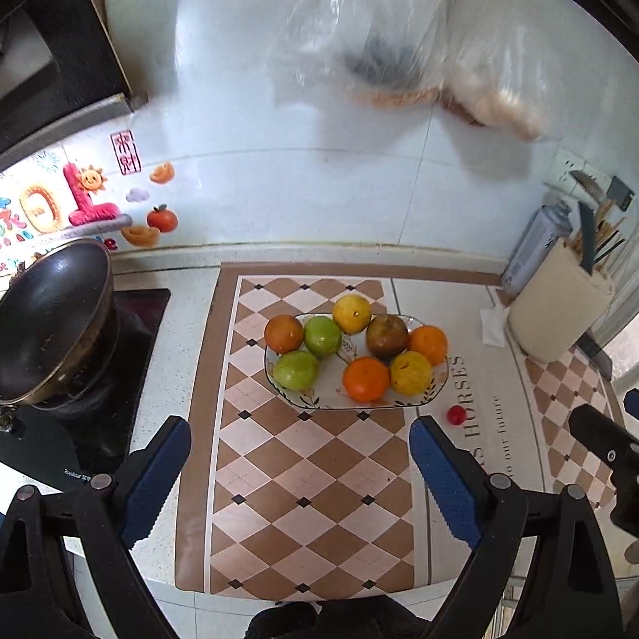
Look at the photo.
### With the gripper camera view in mind, would the yellow lemon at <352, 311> be wider than 100 millimetres? (Y/N)
N.

### the spot where the fruit bowl at <327, 393> is: what camera-relative move (left/right, up/down, forward/back) gets the yellow lemon at <352, 311> there? In mm, please. No need to be exact.
34 left, 115 down and 0 back

